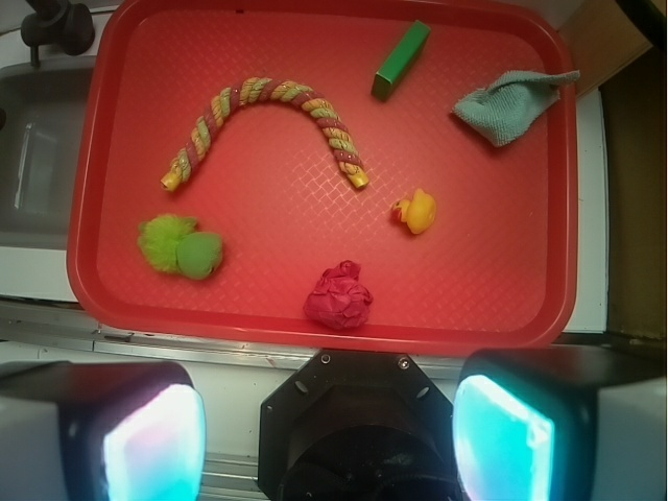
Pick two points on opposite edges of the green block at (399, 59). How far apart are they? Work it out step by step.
Actual span ≈ 7.4 cm
Edges: (374, 97), (424, 24)
Span in pixels = √((424 − 374)² + (97 − 24)²) = 88 px
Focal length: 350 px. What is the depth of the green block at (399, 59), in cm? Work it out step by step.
Distance = focal length × actual span / span in pixels = 350 × 7.4 / 88 = 29.4 cm
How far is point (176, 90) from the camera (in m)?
0.296
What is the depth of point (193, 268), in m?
0.263
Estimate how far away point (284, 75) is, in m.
0.295
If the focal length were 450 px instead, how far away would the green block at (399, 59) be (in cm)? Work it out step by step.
Distance = focal length × actual span / span in pixels = 450 × 7.4 / 88 = 37.8 cm
